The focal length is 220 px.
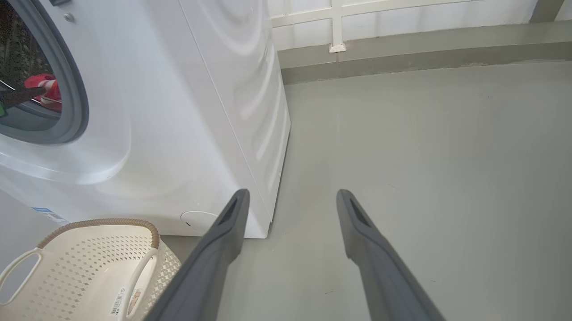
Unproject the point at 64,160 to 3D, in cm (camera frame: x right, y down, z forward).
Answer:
(-38.1, 0.2, 36.6)

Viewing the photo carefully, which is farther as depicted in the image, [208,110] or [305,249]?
[305,249]

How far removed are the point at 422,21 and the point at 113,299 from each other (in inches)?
54.82

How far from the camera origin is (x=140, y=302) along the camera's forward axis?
0.306 metres

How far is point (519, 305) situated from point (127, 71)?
0.594 m

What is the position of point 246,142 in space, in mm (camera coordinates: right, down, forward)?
(-61, -27, 355)

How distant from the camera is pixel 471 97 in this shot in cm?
67.5

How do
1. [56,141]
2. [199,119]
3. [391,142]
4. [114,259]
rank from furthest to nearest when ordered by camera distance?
1. [391,142]
2. [114,259]
3. [56,141]
4. [199,119]

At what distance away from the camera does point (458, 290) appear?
33.3 cm

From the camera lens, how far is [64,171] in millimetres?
385

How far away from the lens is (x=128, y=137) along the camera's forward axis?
28.2 centimetres

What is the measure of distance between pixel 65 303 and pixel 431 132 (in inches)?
37.29

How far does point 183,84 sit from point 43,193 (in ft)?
1.562

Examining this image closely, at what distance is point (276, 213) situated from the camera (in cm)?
50.7

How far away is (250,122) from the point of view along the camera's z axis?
372 millimetres

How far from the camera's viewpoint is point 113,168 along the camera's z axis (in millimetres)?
348

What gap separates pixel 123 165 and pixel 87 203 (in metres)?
0.211

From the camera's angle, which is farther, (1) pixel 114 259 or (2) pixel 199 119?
(1) pixel 114 259

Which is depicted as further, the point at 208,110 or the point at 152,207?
the point at 152,207

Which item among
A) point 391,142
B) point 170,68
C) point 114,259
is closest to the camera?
point 170,68

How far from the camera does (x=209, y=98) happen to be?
0.255 metres

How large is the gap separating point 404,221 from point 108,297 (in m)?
0.626

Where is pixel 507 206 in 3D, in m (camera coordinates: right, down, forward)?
(0.438, 0.092, 0.410)
